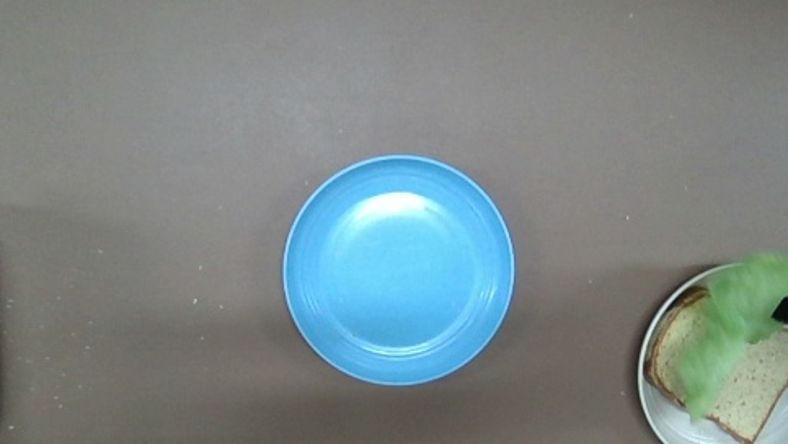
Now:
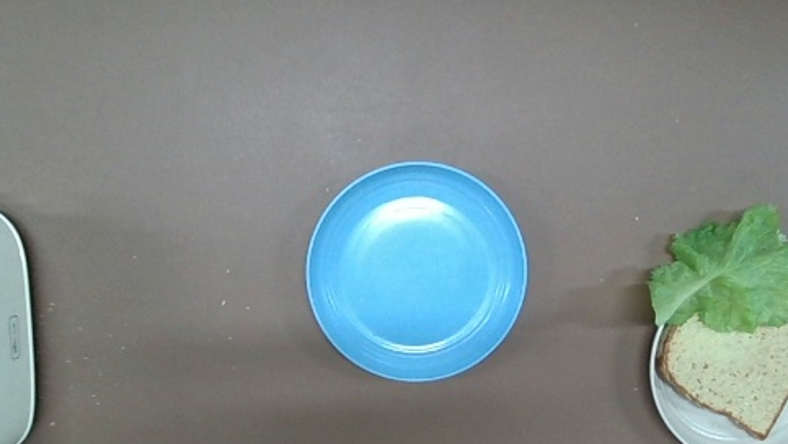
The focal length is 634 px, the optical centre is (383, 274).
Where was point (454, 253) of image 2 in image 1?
[438, 252]
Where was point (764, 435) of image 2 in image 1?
[751, 440]
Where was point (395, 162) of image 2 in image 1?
[378, 155]
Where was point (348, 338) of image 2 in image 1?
[326, 339]
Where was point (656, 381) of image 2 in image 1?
[644, 385]
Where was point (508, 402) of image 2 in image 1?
[492, 406]
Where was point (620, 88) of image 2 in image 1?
[613, 82]
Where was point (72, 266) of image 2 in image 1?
[33, 261]
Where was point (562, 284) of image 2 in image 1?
[549, 285]
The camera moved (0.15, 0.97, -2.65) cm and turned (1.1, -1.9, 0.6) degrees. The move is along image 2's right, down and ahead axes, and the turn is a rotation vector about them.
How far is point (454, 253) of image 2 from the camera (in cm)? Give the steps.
In image 1: (438, 252)
Lens distortion: small
Without the rotation = (438, 252) rotated by (-1.1, 1.9, -0.6) degrees = (459, 263)
Shift in y = 263 - 253 = 10 px
Pixels from centre = 263 - 274 = -11 px
Depth = (focal length × move down - pixels from centre × move ahead) / shift = (634 × 0.97 - (-11) × (-2.65)) / 10 = (614.98 - 29.15) / 10 = 585.83 / 10 = 58.6 cm
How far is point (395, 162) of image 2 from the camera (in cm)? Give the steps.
In image 1: (378, 155)
Lens distortion: small
Without the rotation = (378, 155) rotated by (-1.1, 1.9, -0.6) degrees = (398, 167)
Shift in y = 167 - 162 = 5 px, too small to triangulate
Estimated depth ≈ 58.3 cm
